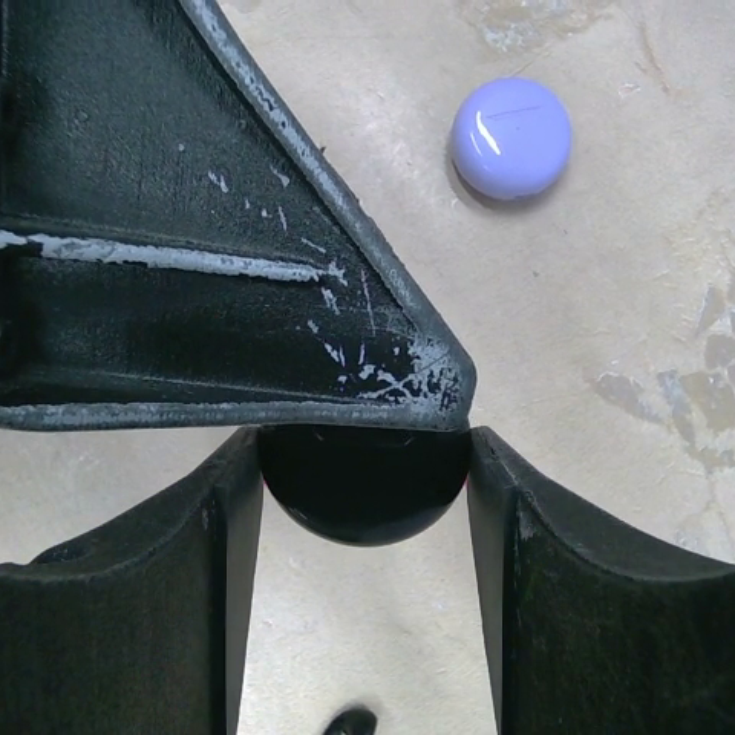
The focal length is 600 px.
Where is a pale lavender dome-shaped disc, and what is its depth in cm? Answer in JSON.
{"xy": [512, 130], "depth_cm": 24.1}
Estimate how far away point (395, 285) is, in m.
0.094
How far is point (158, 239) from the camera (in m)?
0.085
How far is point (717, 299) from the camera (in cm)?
26.1
